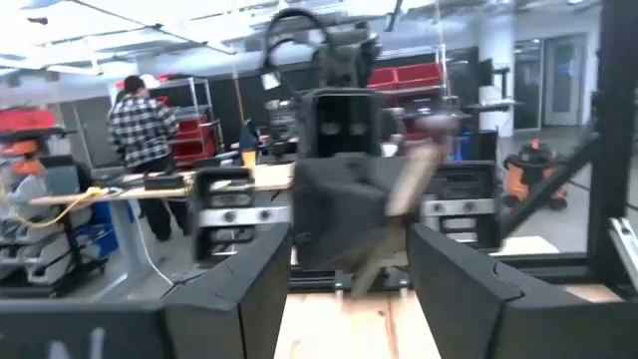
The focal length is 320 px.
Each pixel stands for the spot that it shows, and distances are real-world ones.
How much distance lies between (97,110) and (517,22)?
5884 mm

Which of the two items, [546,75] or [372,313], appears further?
[546,75]

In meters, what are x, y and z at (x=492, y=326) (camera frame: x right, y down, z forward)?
(0.033, 0.028, 0.061)

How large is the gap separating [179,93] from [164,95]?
22.0cm

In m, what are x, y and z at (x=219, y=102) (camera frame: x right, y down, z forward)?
(-1.499, -1.179, 4.743)

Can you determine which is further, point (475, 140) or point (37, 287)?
point (475, 140)

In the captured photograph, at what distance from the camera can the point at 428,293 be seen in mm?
88

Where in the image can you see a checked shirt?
(140,130)

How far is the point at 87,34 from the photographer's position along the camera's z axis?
4.483 m

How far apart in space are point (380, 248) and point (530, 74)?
4.962 meters

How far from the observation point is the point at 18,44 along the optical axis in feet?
13.998

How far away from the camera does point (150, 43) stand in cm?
465.1

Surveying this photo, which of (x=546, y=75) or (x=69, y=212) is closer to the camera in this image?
(x=69, y=212)

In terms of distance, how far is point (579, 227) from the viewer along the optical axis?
251.3 centimetres

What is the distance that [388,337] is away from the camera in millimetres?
444

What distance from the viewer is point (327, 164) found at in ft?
0.585

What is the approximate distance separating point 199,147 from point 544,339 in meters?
5.005

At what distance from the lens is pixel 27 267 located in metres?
2.341
